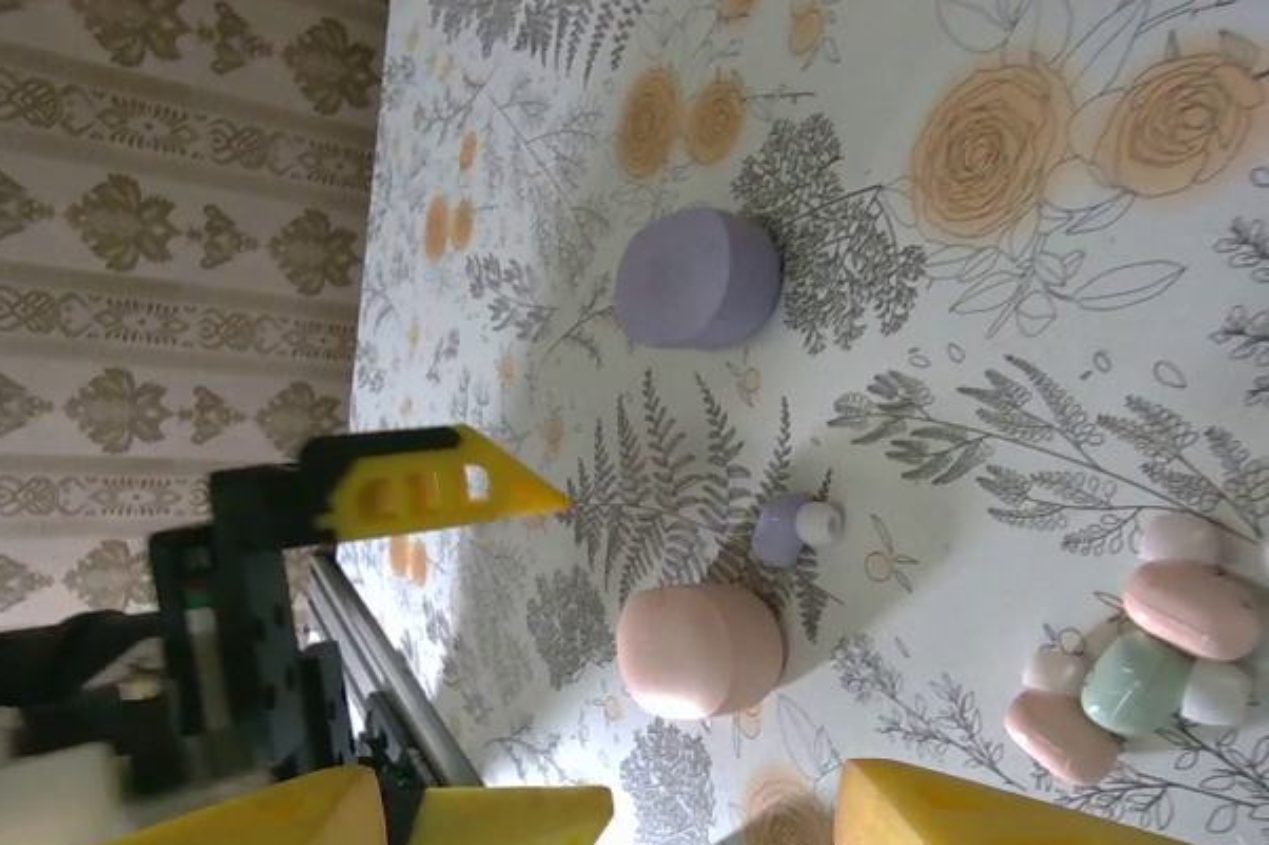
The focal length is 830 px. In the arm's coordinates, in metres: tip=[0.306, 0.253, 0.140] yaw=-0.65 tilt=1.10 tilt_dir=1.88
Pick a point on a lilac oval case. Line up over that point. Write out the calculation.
Lilac oval case: pixel (700, 272)
Going straight down, the gripper lands at: (1120, 703)
Gap right in the picture ≈ -0.100 m
Gap up in the picture ≈ 0.113 m
Picture right, in the arm's axes = (cos(yaw), sin(yaw)) = (cos(-0.65), sin(-0.65)) = (0.796, -0.605)
Picture up, in the arm's axes = (-sin(yaw), cos(yaw)) = (0.605, 0.796)
Move = gap right · picture right + gap up · picture up = -0.100 · (0.796, -0.605) + 0.113 · (0.605, 0.796) = (-0.011, 0.150) m
Target = tip + move = (0.306, 0.253) + (-0.011, 0.150) = (0.295, 0.403) m
Length of the move = √((-0.011)² + 0.150²) = 0.150 m
Lined up before the move (within 0.02 m)? 0.150 ≥ 0.02, so no
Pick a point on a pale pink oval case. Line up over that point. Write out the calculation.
Pale pink oval case: pixel (700, 647)
Going straight down, the gripper lands at: (1120, 703)
Gap right in the picture ≈ -0.109 m
Gap up in the picture ≈ 0.003 m
Picture right, in the arm's axes = (cos(yaw), sin(yaw)) = (cos(-0.65), sin(-0.65)) = (0.796, -0.605)
Picture up, in the arm's axes = (-sin(yaw), cos(yaw)) = (0.605, 0.796)
Move = gap right · picture right + gap up · picture up = -0.109 · (0.796, -0.605) + 0.003 · (0.605, 0.796) = (-0.085, 0.068) m
Target = tip + move = (0.306, 0.253) + (-0.085, 0.068) = (0.221, 0.321) m
Length of the move = √((-0.085)² + 0.068²) = 0.109 m
Lined up before the move (within 0.02 m)? 0.109 ≥ 0.02, so no
